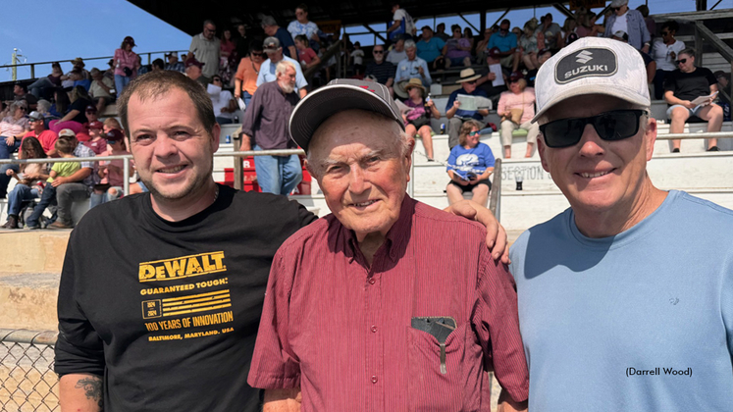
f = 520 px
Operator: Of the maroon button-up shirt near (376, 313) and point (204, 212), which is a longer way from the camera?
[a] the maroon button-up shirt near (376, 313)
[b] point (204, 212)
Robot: [b] point (204, 212)
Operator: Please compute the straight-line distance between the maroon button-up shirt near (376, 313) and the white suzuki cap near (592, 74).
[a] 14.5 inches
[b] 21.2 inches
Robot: [b] 21.2 inches
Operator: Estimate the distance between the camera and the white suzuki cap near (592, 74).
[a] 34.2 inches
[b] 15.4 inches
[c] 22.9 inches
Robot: [a] 34.2 inches
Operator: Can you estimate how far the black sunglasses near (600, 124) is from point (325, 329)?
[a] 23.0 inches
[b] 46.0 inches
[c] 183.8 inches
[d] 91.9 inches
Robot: [a] 23.0 inches
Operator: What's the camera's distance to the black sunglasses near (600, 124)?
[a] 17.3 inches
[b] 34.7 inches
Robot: [b] 34.7 inches
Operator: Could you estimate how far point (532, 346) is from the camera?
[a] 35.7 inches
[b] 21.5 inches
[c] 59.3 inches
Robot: [a] 35.7 inches
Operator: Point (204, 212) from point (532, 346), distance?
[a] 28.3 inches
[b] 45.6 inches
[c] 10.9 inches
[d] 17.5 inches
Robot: [a] 28.3 inches
